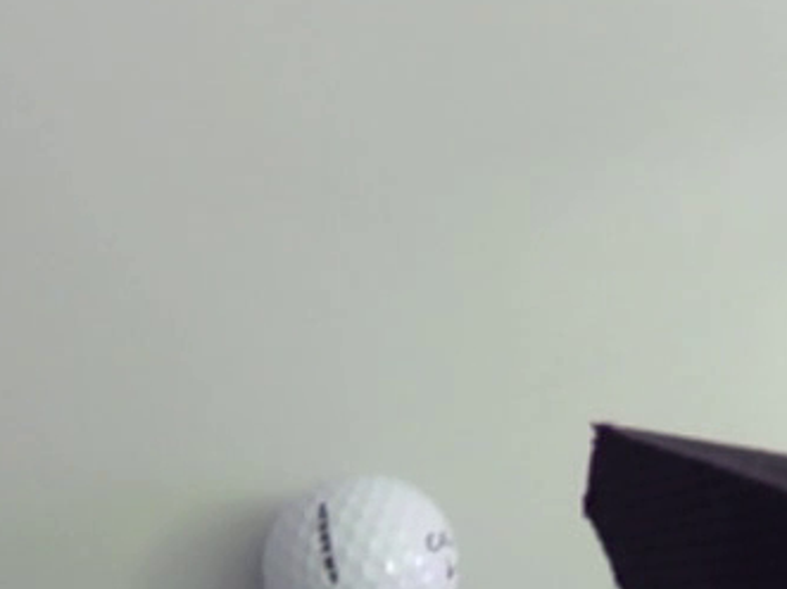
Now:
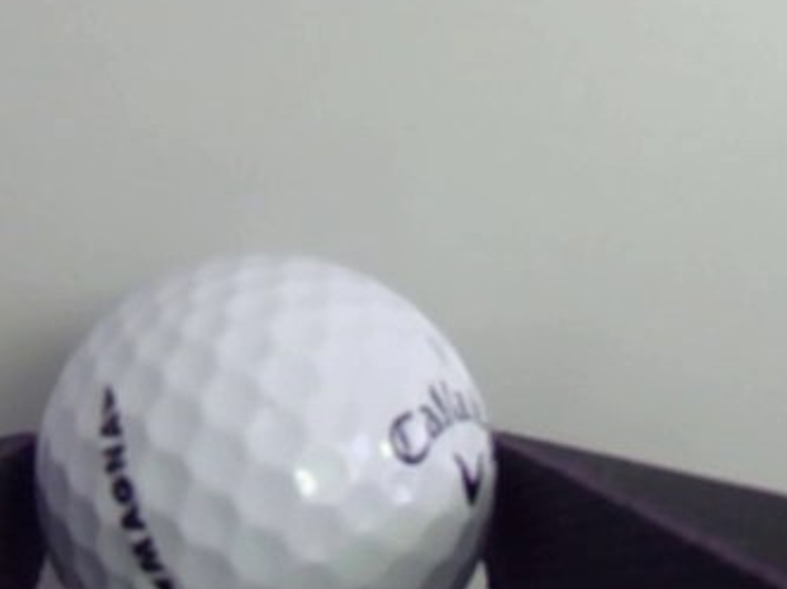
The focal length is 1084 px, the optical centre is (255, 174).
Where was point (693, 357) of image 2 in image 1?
[557, 572]
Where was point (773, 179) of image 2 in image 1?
hidden
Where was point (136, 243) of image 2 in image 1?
[311, 466]
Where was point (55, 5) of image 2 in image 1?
[297, 350]
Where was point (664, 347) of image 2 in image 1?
[544, 565]
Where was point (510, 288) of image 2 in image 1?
[476, 522]
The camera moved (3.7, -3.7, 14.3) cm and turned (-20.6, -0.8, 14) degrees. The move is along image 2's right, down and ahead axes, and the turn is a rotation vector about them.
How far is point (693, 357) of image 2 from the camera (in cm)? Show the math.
In image 1: (557, 572)
Lens distortion: too large to triangulate
Estimated depth: about 12.2 cm
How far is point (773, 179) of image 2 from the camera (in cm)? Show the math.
In image 1: hidden, so can't triangulate
Estimated depth: about 12.2 cm
